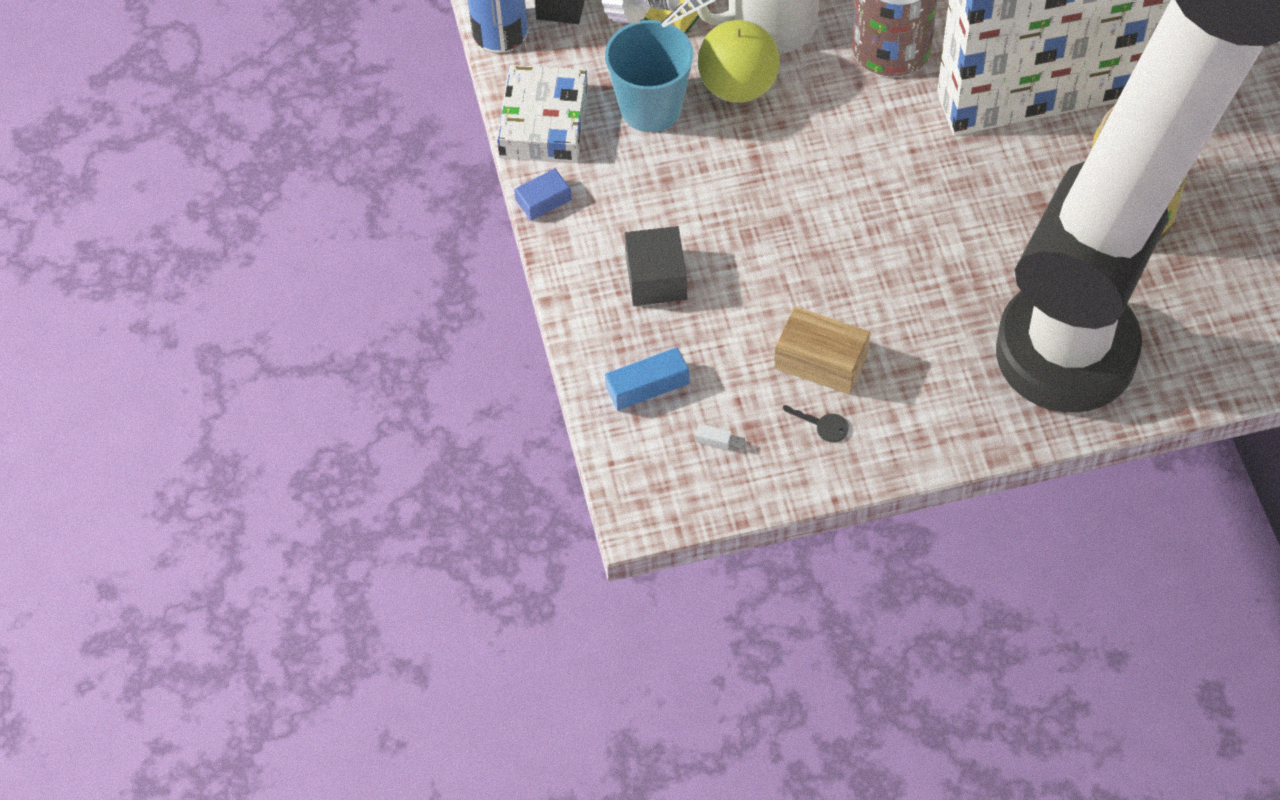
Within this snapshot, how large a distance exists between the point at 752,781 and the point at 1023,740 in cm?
31.4

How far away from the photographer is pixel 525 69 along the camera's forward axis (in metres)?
2.190

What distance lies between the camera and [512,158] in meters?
2.171

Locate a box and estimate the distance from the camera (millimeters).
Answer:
[542, 114], 2162 millimeters

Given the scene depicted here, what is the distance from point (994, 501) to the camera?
2.901m

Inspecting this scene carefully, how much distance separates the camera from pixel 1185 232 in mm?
2112

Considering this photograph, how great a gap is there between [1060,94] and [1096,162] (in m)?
0.380

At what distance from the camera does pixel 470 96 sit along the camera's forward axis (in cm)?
324.8

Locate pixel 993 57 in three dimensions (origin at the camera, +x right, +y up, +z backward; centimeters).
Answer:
(30.9, 29.9, -208.9)

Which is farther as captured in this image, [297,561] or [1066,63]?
[297,561]

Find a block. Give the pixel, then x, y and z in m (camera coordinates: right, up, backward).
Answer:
(542, 194), at (-0.087, 0.183, -2.126)

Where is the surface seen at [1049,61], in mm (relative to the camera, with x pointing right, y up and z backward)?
(362, 299, -2112)

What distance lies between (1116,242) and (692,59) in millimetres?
469

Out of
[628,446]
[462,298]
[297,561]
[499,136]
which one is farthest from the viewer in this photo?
[462,298]

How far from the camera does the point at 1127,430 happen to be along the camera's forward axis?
200.7cm

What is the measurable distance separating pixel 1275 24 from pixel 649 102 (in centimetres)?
71.1

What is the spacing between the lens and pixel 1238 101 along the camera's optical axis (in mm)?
2187

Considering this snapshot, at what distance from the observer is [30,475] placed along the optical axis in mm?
2953

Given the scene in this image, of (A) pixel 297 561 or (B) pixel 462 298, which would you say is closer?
(A) pixel 297 561
